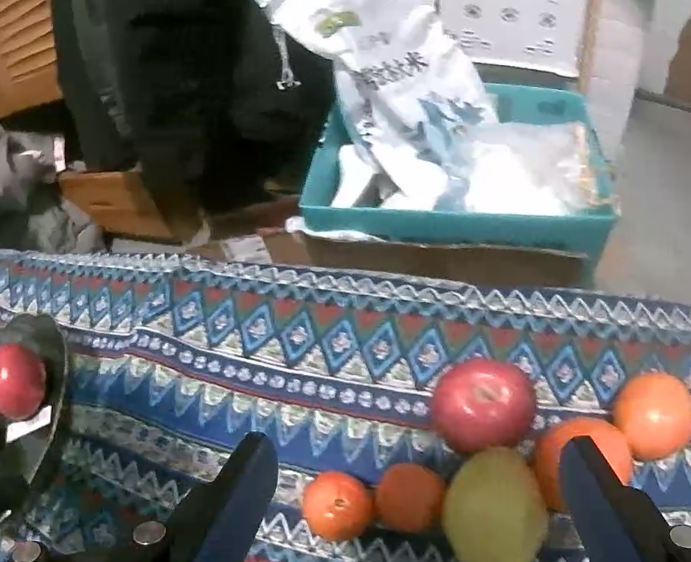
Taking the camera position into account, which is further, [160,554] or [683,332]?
[683,332]

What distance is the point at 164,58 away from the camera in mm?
516

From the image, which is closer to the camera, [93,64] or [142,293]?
[142,293]

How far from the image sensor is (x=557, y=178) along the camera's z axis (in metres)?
0.463

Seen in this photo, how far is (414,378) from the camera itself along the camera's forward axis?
0.340 meters

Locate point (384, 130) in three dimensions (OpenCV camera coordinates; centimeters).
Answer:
(4.2, -17.9, 52.8)

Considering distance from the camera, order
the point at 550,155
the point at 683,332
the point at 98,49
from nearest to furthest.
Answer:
the point at 683,332
the point at 550,155
the point at 98,49

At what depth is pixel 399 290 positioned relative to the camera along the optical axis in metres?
0.373

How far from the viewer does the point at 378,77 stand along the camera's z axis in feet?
1.569

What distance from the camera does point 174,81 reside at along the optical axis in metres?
0.551

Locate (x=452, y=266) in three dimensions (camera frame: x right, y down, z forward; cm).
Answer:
(12.1, -1.8, 51.8)

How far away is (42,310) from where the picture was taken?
469mm

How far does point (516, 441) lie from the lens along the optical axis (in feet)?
0.869

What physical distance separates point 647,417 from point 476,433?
0.116 m

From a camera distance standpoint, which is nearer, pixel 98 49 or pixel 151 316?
pixel 151 316

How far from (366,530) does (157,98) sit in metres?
0.562

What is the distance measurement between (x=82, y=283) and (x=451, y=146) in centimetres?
45.2

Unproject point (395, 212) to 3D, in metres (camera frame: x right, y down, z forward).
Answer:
(0.051, -0.071, 0.476)

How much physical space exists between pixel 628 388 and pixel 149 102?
62.4 centimetres

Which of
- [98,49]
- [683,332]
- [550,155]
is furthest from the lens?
[98,49]

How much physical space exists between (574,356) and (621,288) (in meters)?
0.586

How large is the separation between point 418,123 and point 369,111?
0.064 metres

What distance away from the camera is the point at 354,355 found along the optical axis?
0.357 m
